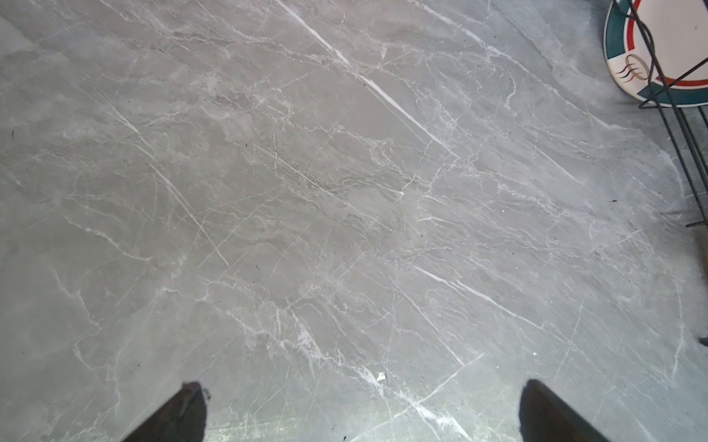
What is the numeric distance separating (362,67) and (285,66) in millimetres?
80

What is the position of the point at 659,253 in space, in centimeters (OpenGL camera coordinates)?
(30.1, -3.0, -31.0)

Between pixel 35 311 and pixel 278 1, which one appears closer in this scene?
pixel 35 311

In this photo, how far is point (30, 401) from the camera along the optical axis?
25.6 centimetres

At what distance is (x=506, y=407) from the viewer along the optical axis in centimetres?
27.0

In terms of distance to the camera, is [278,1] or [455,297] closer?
[455,297]

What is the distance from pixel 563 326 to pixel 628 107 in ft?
0.811

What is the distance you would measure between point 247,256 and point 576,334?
0.301 meters

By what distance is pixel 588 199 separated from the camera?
1.051 feet

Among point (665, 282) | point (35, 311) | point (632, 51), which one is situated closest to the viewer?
point (35, 311)

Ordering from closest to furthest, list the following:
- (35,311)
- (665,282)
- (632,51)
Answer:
(35,311) → (665,282) → (632,51)

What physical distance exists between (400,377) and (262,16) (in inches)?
14.45

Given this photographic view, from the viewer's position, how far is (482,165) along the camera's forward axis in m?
0.323

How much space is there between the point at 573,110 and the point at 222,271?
0.390m

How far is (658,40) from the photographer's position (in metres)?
0.324

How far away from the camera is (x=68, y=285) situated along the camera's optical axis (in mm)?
278

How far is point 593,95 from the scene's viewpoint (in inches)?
13.87

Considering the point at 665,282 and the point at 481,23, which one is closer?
the point at 665,282

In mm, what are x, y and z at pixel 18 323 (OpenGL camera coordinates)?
(-267, -76, -269)

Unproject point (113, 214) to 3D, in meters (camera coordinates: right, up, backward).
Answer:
(-0.211, 0.006, -0.293)

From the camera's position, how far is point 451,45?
359mm

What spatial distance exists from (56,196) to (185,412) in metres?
0.310

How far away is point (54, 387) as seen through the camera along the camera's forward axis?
25.9 cm
